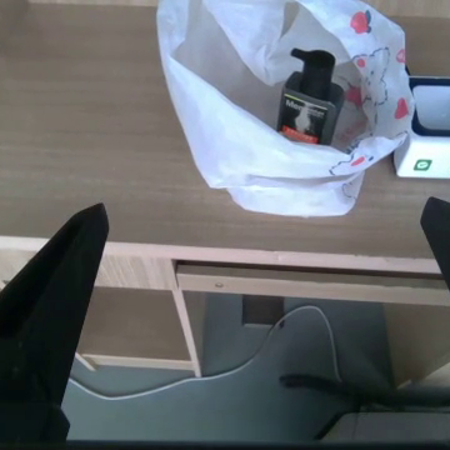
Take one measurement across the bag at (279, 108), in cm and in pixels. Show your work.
Physical span ≈ 25.4 cm
Edges: (175, 108), (413, 108)
Span in pixels = 413 − 175 = 238 px
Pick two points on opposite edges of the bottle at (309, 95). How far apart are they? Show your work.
Physical span ≈ 6.3 cm
Edges: (282, 91), (343, 101)
Span in pixels = √((343 − 282)² + (101 − 91)²) = 62 px
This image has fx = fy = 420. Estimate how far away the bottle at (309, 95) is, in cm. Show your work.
Distance = focal length × physical span ÷ span in pixels = 420 × 6.3 ÷ 62 = 42.7 cm
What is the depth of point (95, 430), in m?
1.001
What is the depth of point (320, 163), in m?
0.378
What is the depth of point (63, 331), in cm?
10.0
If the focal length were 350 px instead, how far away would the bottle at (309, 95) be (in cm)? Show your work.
Distance = focal length × physical span ÷ span in pixels = 350 × 6.3 ÷ 62 = 35.6 cm
